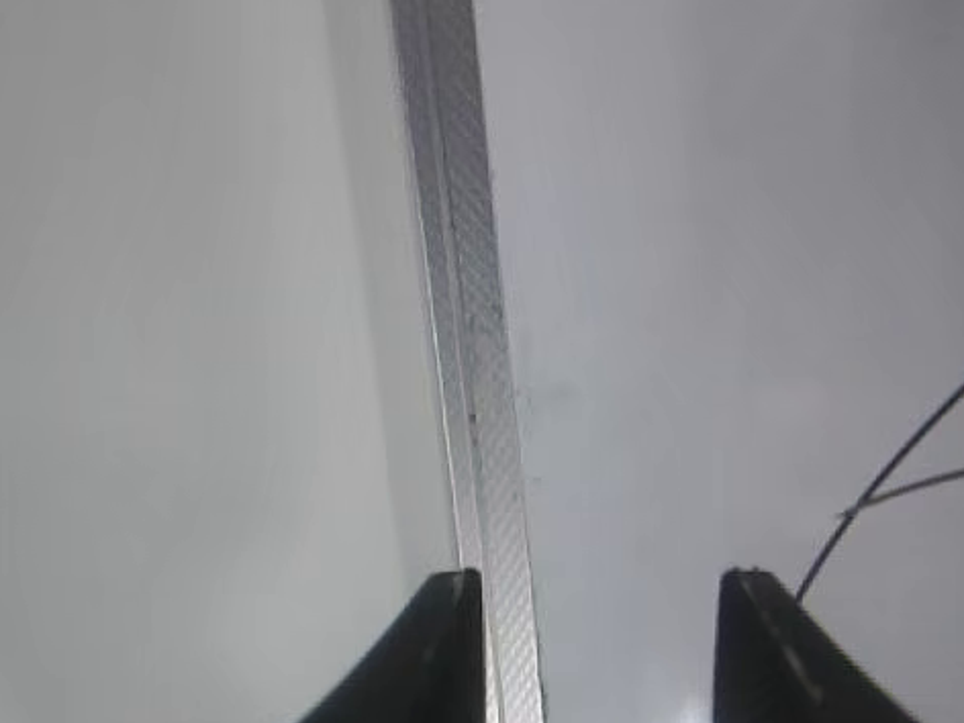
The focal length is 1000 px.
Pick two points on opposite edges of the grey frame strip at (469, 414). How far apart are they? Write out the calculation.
True size ≈ 1.6 cm
Edges: (444, 417), (513, 410)
Size in the image = √((513 − 444)² + (417 − 410)²) = 69 px
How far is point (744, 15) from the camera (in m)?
0.221
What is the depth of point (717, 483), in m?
0.250
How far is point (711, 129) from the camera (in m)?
0.227
